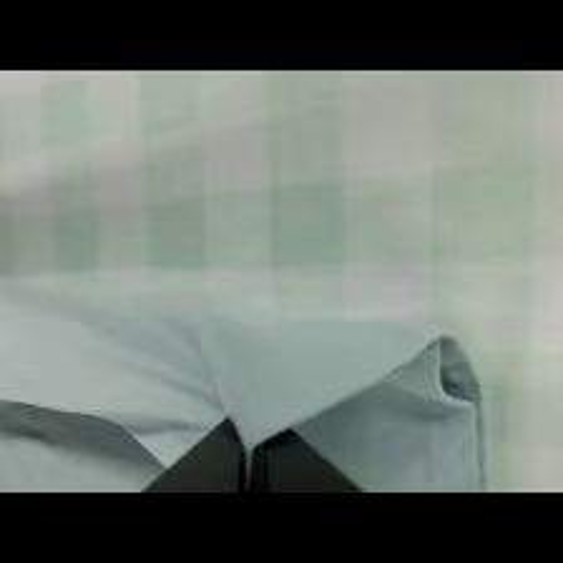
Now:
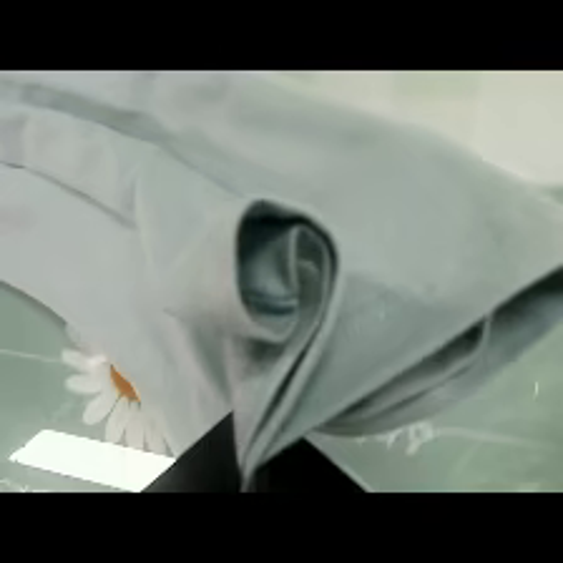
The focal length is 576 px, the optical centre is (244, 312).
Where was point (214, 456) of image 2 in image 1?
on the gripper
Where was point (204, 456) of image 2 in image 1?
on the gripper
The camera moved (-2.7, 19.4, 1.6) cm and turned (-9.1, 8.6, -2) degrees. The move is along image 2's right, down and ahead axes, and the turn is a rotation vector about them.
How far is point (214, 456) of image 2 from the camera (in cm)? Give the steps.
Same point in image 1: it moves with the camera, so can't triangulate
Depth: about 15.1 cm
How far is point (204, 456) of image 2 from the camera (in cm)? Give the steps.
Same point in image 1: it moves with the camera, so can't triangulate
Depth: about 15.0 cm
